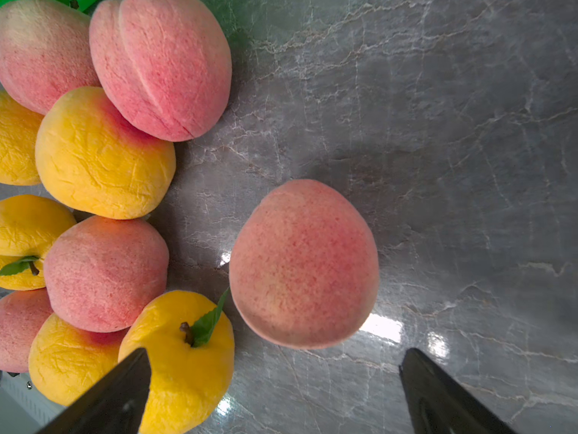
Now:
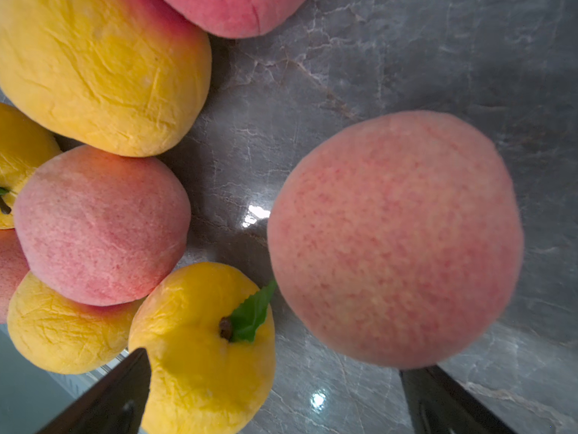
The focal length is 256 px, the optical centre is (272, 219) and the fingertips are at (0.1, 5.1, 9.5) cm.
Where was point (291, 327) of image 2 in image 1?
[251, 343]
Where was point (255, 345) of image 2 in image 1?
[212, 349]
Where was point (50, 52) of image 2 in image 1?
[74, 164]
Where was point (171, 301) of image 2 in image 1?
[147, 316]
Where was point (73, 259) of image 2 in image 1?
[81, 291]
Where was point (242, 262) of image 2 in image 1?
[210, 292]
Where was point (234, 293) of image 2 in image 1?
[197, 310]
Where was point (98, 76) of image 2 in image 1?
[100, 173]
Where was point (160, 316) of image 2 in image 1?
[139, 328]
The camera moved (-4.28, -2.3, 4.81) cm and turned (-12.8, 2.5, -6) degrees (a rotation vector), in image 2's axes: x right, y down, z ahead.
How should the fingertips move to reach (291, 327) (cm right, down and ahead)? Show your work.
In image 1: (251, 343)
Lens distortion: small
Without the rotation = (251, 343) rotated by (12.8, -2.5, 6) degrees = (233, 276)
Parallax in x = 233 − 291 = -58 px
Pixels from centre = 233 − 272 = -39 px
Depth = (focal length × move right − pixels from centre × move ahead) ÷ parallax = (256 × (-4.28) − (-39) × 4.81) ÷ (-58) = (-1095.68 − (-187.59)) ÷ (-58) = -908.09 ÷ (-58) = 15.7 cm
Right of the camera ≈ 1.2 cm
Down from the camera ≈ 6.2 cm
From the fingertips = (right, down, depth) − fingertips = (1.2, 6.2, 15.7) − (0.1, 5.1, 9.5) = (1.1, 1.1, 6.2) cm
Is that point where the fingertips would close? no
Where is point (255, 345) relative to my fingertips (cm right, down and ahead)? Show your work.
In image 1: (212, 349)
Lens distortion: small
Without the rotation = (212, 349) rotated by (12.8, -2.5, 6) degrees = (196, 278)
Parallax in y = 278 − 345 = -67 px
Pixels from centre = 278 − 219 = 59 px
Depth = (focal length × move down − pixels from centre × move ahead) ÷ parallax = (256 × (-2.3) − 59 × 4.81) ÷ (-67) = (-588.8 − 283.79) ÷ (-67) = -872.59 ÷ (-67) = 13.0 cm
Right of the camera ≈ -0.9 cm
Down from the camera ≈ 6.0 cm
From the fingertips = (right, down, depth) − fingertips = (-0.9, 6.0, 13.0) − (0.1, 5.1, 9.5) = (-1.0, 0.9, 3.5) cm
Is that point where the fingertips would close? no
